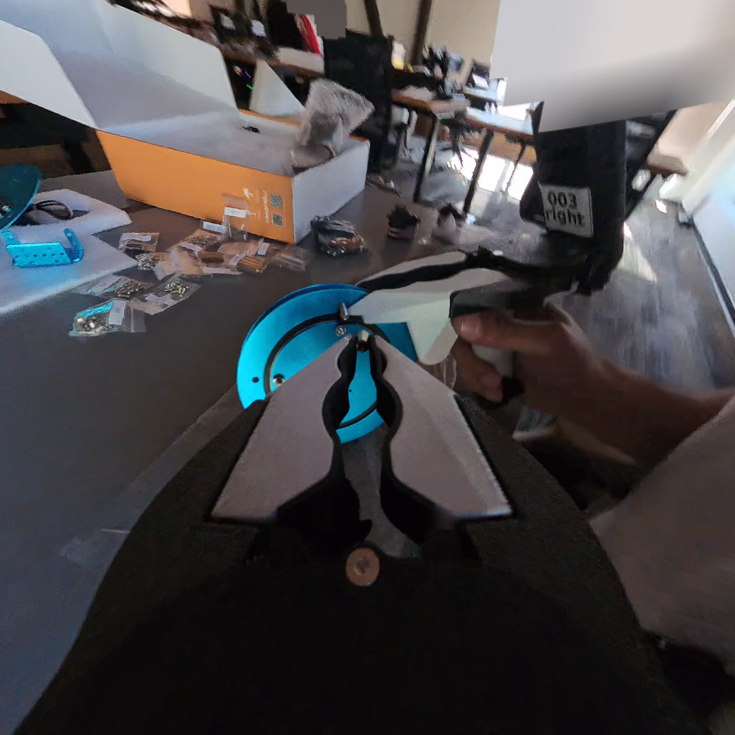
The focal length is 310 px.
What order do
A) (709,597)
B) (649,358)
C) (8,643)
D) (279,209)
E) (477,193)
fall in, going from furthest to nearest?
(477,193), (649,358), (279,209), (709,597), (8,643)

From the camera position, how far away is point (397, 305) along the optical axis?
17.9 cm

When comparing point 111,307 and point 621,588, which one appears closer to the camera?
point 621,588

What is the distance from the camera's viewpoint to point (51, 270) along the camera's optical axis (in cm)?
32.9

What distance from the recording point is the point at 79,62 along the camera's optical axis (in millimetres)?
560

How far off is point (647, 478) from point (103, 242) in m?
0.611

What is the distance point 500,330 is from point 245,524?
186 mm

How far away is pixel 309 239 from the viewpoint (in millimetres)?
468

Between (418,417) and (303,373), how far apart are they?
0.042m

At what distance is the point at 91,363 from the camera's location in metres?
0.259

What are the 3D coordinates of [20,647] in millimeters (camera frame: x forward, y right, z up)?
(145, -163, -132)

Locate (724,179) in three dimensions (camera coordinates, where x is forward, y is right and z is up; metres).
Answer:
(3.477, 4.025, 2.117)

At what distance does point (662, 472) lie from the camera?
0.234 m

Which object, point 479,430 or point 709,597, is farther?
point 709,597

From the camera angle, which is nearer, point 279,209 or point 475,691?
point 475,691

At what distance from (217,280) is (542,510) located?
392 millimetres

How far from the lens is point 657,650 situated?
0.188 meters

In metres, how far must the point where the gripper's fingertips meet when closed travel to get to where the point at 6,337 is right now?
0.330

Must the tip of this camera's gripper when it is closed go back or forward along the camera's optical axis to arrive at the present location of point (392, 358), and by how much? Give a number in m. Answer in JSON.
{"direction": "back", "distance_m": 0.037}

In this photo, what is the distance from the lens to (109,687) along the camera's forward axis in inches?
1.56

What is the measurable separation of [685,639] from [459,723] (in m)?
0.258

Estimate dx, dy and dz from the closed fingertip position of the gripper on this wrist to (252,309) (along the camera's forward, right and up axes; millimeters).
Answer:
(187, -127, 50)

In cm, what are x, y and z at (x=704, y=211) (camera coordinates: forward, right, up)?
(353.5, 386.9, 179.3)

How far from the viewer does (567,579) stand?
0.176ft

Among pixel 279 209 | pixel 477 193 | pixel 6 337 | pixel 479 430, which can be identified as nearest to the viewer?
pixel 479 430

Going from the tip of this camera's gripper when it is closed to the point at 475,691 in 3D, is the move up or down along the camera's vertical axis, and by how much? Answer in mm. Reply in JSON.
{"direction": "down", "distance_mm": 56}

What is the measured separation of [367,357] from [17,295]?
35.2 cm
